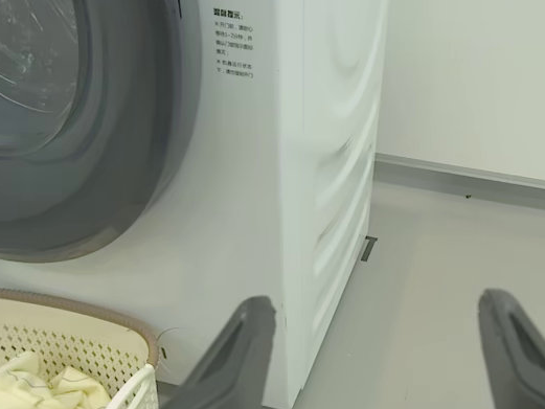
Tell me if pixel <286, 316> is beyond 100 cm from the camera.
nope
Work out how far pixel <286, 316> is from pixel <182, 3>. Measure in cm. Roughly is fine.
approximately 30 cm
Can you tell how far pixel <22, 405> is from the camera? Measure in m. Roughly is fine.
approximately 0.54 m
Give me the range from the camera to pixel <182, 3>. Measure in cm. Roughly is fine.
approximately 38 cm
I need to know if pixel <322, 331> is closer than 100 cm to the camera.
yep
